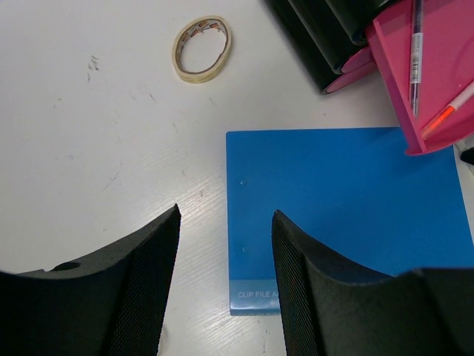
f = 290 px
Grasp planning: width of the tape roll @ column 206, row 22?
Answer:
roughly 8.2 centimetres
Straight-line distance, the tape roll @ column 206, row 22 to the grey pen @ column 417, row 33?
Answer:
roughly 27.6 centimetres
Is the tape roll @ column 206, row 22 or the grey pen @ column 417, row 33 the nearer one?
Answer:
the grey pen
